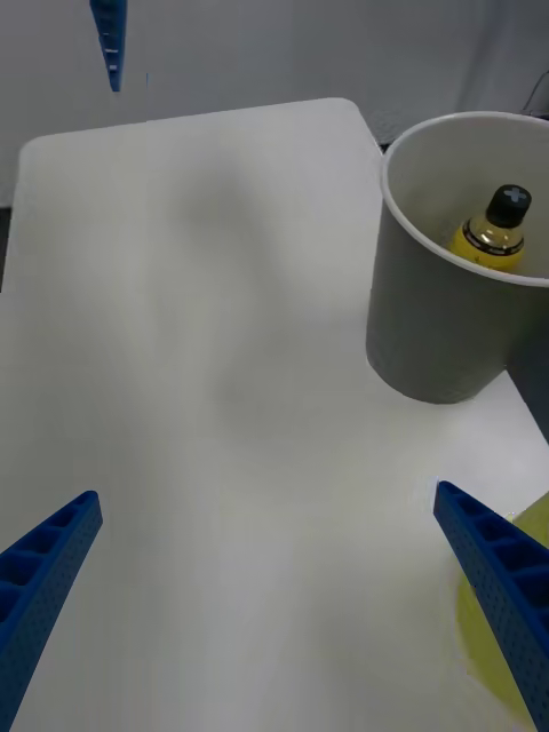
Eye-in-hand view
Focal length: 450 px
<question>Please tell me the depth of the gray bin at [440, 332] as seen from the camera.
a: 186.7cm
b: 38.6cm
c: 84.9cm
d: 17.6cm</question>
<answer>b</answer>
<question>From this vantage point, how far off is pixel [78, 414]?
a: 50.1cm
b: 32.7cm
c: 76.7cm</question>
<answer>a</answer>
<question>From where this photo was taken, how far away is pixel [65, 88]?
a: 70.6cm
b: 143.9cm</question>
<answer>b</answer>
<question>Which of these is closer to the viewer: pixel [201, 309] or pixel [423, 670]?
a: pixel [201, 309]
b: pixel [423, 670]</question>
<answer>b</answer>
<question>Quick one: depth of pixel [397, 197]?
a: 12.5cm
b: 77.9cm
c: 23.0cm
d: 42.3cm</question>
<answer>d</answer>
